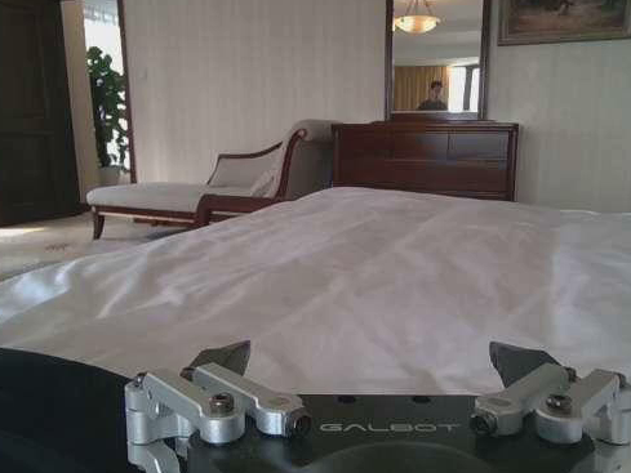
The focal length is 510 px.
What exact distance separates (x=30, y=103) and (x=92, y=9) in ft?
3.427

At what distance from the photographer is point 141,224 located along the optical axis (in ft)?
14.453

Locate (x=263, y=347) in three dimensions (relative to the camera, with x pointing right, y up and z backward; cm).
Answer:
(-5.1, -11.2, -51.3)

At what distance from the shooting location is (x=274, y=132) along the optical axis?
3.995m

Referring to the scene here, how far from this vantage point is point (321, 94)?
3779 millimetres

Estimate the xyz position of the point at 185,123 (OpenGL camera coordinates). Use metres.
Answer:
(-1.094, 0.961, -4.332)

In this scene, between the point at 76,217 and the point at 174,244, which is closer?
the point at 174,244

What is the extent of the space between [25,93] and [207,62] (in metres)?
1.765

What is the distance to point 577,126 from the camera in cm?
310.6

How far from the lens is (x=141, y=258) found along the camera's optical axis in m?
0.809

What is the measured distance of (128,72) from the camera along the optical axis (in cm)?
448.7

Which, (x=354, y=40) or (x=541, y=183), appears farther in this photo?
(x=354, y=40)

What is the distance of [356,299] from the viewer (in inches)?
24.62

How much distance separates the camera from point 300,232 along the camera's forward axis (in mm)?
1008

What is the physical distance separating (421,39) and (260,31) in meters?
1.276

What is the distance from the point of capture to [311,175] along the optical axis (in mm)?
3391

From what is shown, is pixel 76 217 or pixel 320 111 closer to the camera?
pixel 320 111

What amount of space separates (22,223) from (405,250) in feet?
15.235

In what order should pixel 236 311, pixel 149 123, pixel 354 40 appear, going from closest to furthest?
pixel 236 311 → pixel 354 40 → pixel 149 123

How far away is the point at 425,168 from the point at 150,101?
260.6 cm

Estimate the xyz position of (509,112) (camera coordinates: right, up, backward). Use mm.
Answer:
(1284, 822, -3260)

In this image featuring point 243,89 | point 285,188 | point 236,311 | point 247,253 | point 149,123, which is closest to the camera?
point 236,311

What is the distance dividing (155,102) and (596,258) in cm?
427.9
